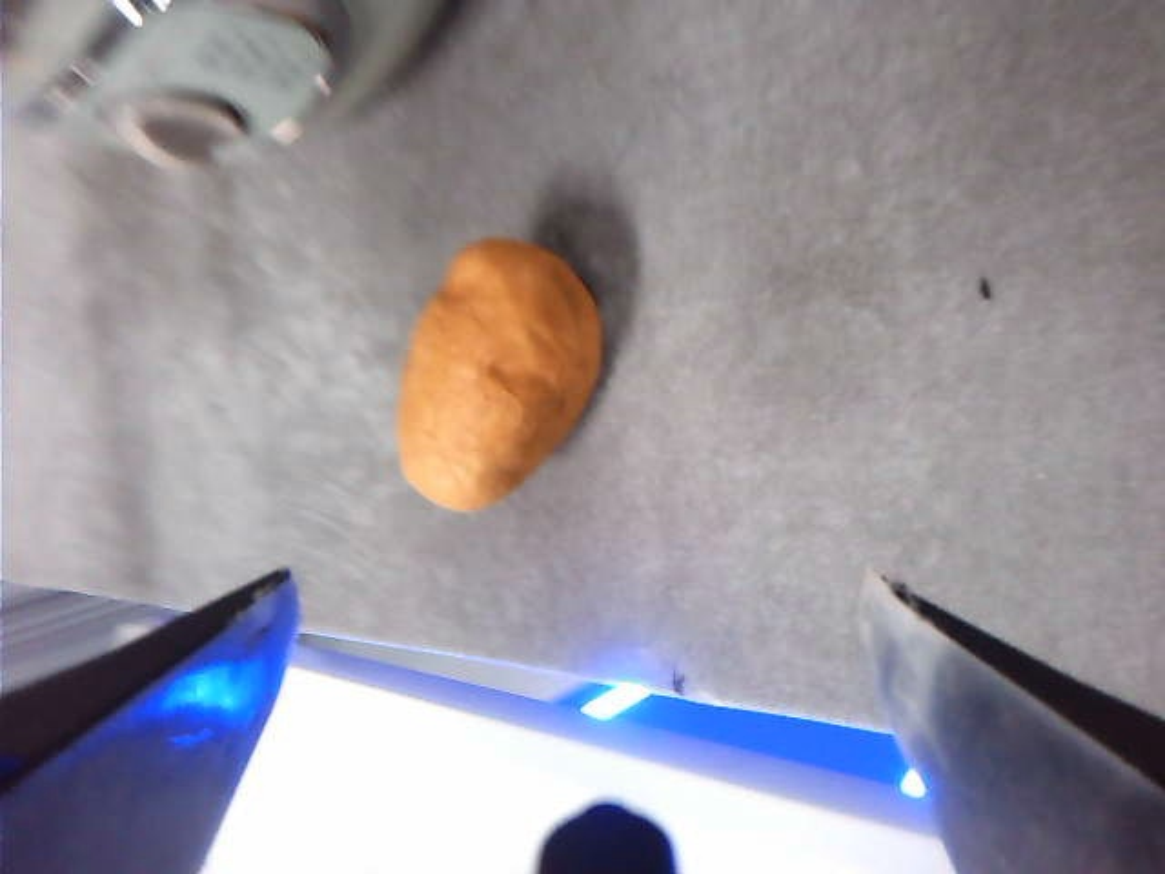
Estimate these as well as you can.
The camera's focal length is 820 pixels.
Prompt: need width of the potato at column 503, row 363
Give it in inches. Number only.
Response: 2.4

Prompt: What would the potato at column 503, row 363 measure tip to tip? Give it in inches. Number only.
Response: 3.5

